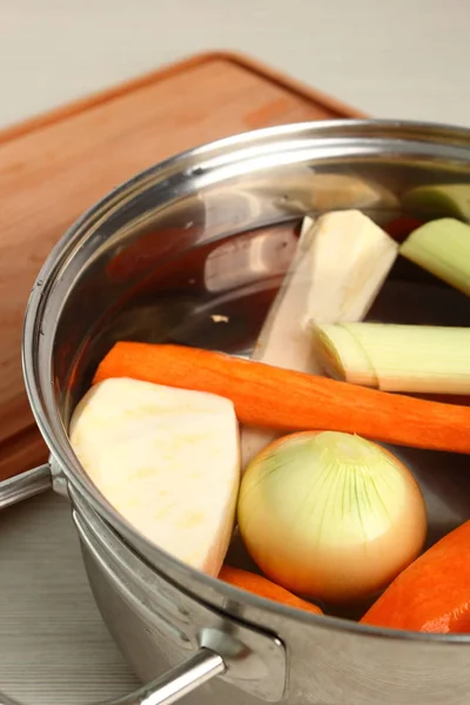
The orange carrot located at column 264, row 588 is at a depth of 50 centimeters.
